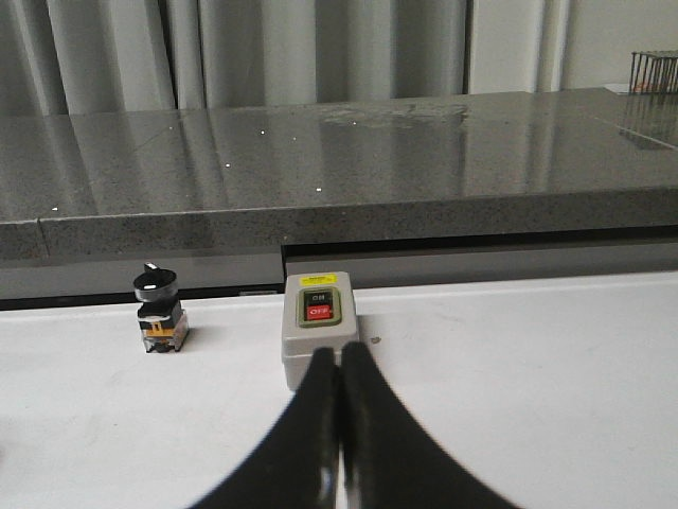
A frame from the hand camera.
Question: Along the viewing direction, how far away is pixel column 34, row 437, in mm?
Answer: 369 mm

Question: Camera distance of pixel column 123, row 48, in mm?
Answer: 1014 mm

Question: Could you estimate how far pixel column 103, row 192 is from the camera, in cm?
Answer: 56 cm

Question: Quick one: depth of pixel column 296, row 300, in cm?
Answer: 42 cm

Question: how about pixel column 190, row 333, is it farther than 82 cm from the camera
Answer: No

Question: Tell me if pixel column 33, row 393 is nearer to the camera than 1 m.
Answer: Yes

